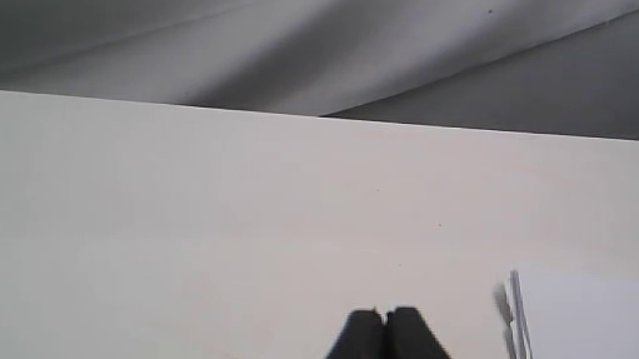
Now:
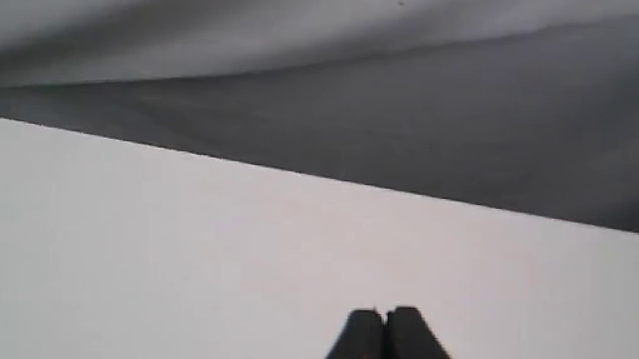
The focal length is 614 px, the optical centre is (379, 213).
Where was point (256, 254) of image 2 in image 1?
[406, 164]
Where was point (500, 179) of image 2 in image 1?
hidden
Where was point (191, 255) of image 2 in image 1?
[354, 165]
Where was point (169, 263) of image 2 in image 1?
[337, 169]
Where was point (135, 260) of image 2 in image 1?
[311, 168]
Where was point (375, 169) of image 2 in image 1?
hidden
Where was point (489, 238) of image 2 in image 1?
[614, 150]
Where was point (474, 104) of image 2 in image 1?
[575, 101]
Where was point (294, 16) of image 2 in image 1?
[404, 40]
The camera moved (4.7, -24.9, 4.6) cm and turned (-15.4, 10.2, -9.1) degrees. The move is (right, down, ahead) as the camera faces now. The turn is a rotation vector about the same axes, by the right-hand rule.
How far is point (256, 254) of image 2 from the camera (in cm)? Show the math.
Same point in image 1: (406, 164)
Lens distortion: small
Without the rotation = (406, 164) rotated by (15.4, -10.2, 9.1) degrees = (316, -14)
Disparity in y = -14 - 254 = -268 px
Pixels from centre = -14 - 213 = -227 px
Depth = (focal length × move down - pixels from centre × move ahead) / disparity = (614 × (-24.9) - (-227) × 4.6) / (-268) = (-15288.6 - (-1044.2)) / (-268) = -14244.4 / (-268) = 53.2 cm
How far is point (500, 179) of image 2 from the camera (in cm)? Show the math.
Same point in image 1: hidden, so can't triangulate
Depth ≈ 107.5 cm
